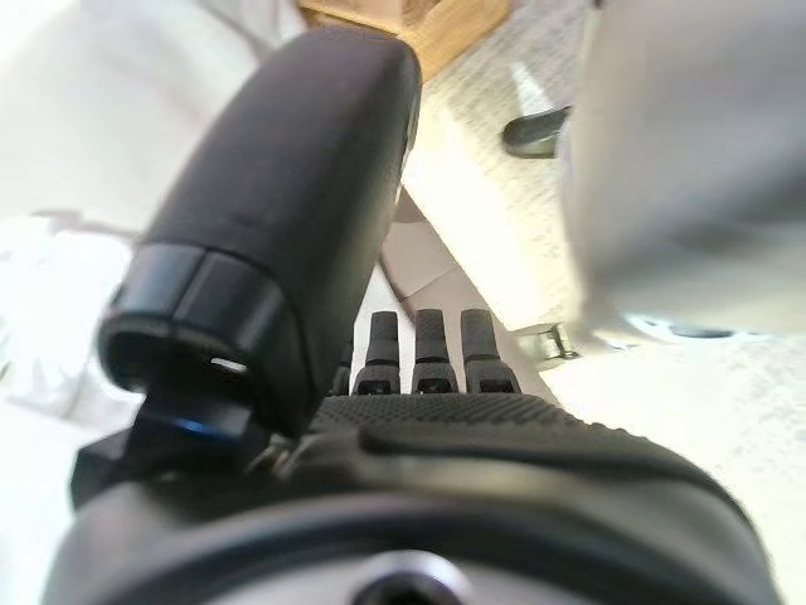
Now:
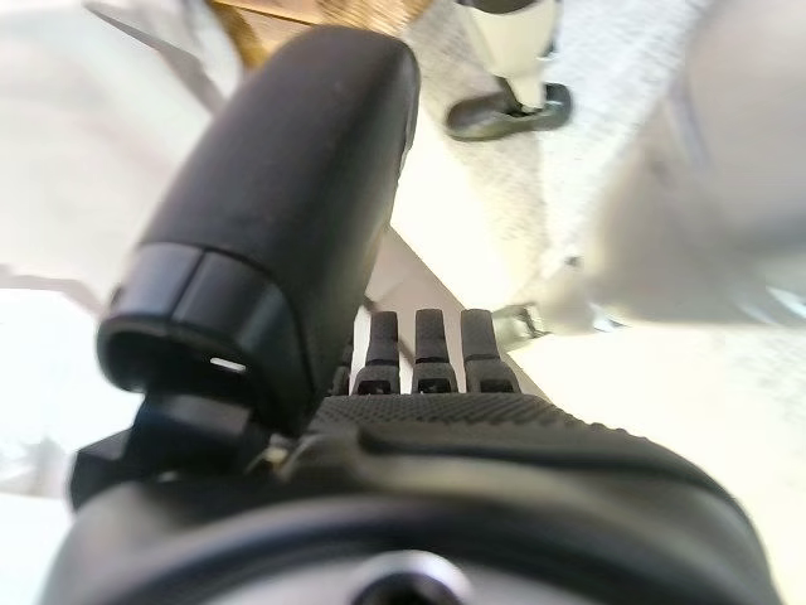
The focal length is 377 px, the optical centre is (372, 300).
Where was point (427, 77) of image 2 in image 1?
[490, 91]
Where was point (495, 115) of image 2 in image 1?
[554, 133]
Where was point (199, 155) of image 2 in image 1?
on the gripper
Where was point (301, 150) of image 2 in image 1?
on the gripper
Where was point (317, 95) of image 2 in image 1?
on the gripper
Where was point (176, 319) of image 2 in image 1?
on the gripper
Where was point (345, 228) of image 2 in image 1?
on the gripper
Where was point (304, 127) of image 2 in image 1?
on the gripper
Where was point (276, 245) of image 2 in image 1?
on the gripper
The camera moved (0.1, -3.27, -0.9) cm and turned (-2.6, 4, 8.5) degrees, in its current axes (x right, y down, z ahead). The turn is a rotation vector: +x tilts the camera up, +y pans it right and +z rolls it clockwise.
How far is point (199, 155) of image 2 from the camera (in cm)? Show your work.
Match in image 1: it moves with the camera, so can't triangulate
Estimated depth ≈ 6.3 cm
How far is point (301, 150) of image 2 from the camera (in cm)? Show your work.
Match in image 1: it moves with the camera, so can't triangulate
Estimated depth ≈ 6.2 cm
